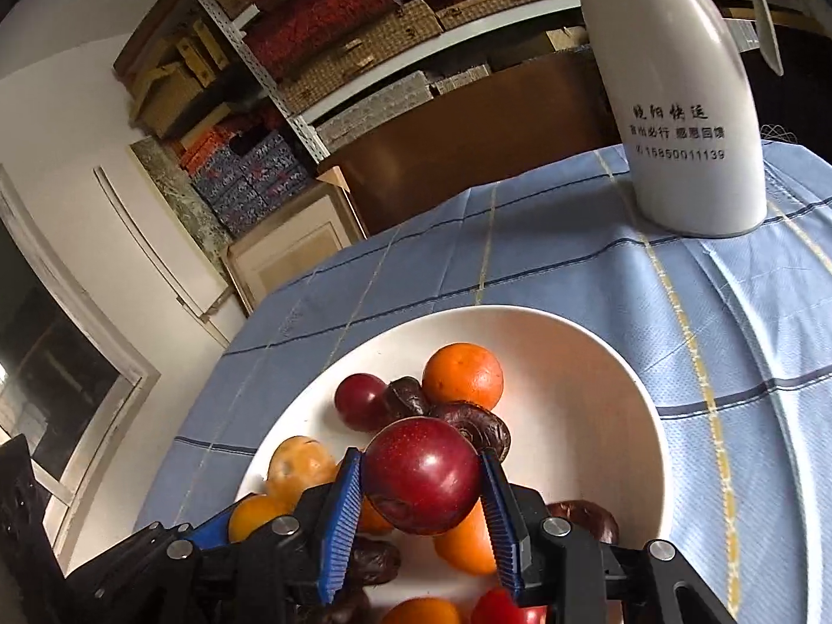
[INFO] the white oval plate depth (from camera): 14.6 cm
[INFO] the dark red plum distance from viewpoint: 10.6 cm
[INFO] the dark red plum seen at (423,474) to the white oval plate seen at (626,412) dist: 10.1 cm
[INFO] the dark red plum_width: 4.0 cm
